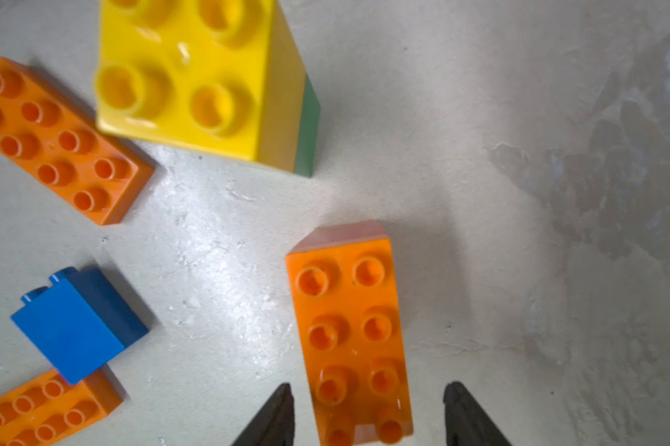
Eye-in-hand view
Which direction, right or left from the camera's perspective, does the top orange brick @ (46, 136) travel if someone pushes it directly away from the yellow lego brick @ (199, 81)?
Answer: Left.
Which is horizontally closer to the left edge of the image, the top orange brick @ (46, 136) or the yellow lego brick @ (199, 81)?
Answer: The top orange brick.
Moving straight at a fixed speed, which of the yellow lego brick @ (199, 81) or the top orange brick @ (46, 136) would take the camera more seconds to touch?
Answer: The top orange brick.
